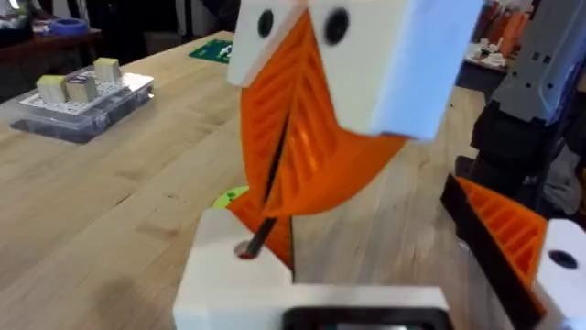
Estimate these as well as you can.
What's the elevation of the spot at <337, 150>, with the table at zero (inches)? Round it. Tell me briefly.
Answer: Measured up from the table, the spot at <337, 150> is at 9 inches.
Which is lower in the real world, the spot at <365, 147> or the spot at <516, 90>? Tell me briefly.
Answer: The one that's lower is the spot at <516, 90>.
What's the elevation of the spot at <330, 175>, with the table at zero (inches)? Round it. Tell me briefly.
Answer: Measured up from the table, the spot at <330, 175> is at 9 inches.
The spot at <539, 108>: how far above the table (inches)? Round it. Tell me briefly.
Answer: Measured up from the table, the spot at <539, 108> is at 6 inches.
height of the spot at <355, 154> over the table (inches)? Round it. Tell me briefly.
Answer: Measured up from the table, the spot at <355, 154> is at 9 inches.
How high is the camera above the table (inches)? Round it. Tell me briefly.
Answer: The camera is 11 inches above the table.
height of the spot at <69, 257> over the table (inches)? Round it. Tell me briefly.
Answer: Relative to the table, the height of the spot at <69, 257> is 0 inches.
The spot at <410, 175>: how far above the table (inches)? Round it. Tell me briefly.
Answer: The spot at <410, 175> is 0 inches above the table.
